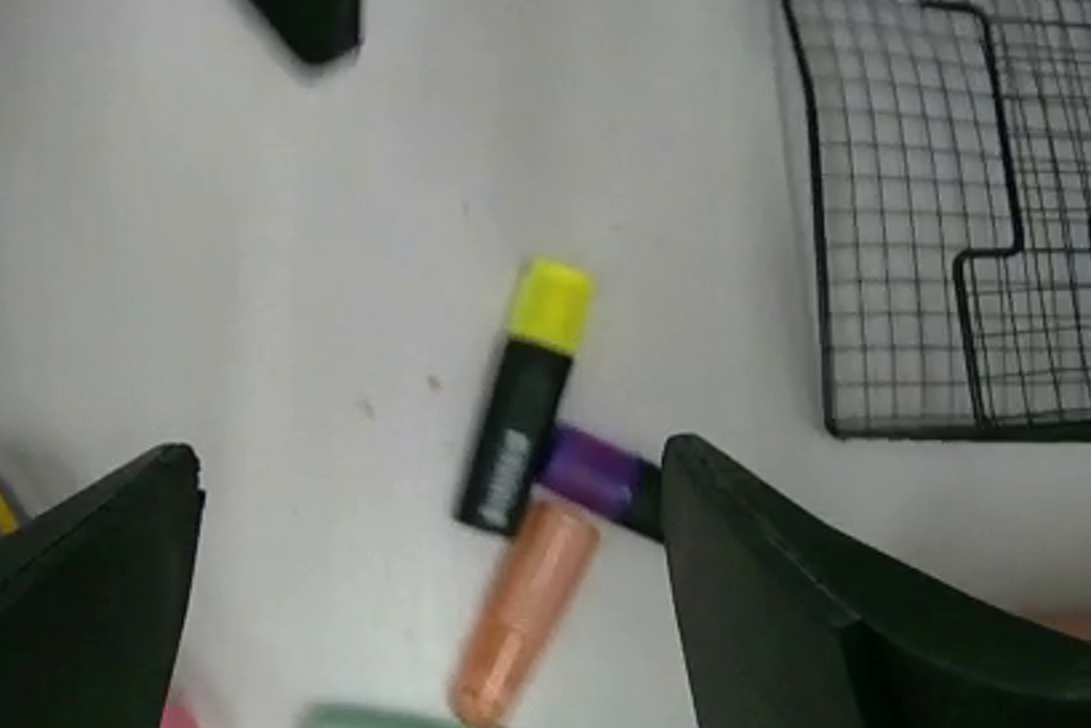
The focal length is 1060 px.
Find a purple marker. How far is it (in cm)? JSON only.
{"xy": [588, 470], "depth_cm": 38.8}
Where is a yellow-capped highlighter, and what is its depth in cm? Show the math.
Pixel: (548, 321)
Endpoints: (490, 528), (563, 266)
Apparent span = sqrt((563 - 490)^2 + (528 - 266)^2) = 272 px
True span ≈ 10.1 cm
Distance = focal length * true span / apparent span = 1060 * 10.1 / 272 = 39.4 cm
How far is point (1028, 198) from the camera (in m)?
0.476
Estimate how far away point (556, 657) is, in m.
0.390
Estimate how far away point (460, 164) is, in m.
0.414
